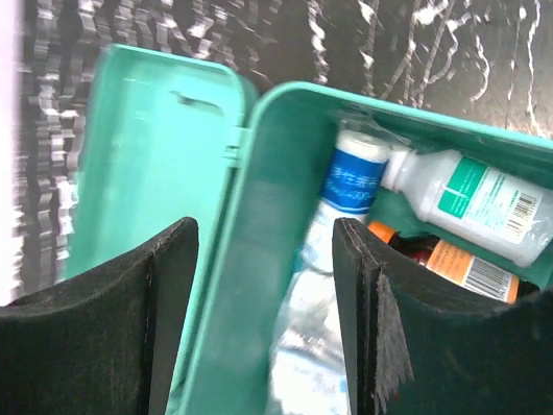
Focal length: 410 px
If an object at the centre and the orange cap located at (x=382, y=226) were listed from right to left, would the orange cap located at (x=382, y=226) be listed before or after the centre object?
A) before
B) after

A) before

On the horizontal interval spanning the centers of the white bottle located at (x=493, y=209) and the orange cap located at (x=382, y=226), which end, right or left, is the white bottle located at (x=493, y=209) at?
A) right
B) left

A) right

